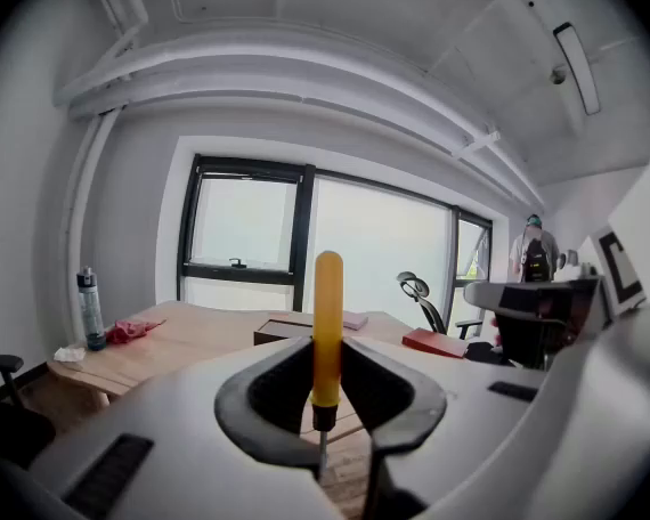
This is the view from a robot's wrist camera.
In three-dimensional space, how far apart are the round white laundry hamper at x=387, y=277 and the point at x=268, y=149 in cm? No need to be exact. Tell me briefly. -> This photo doesn't show any round white laundry hamper.
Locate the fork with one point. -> I can't spot any fork.
Which has the lower depth value, the point at x=201, y=324 or the point at x=390, y=200? Tell me briefly. -> I'd say the point at x=201, y=324.
How far is the screwdriver from me, looking through this camera in cm? No need to be exact. Tell me briefly. -> About 10 cm from the camera.
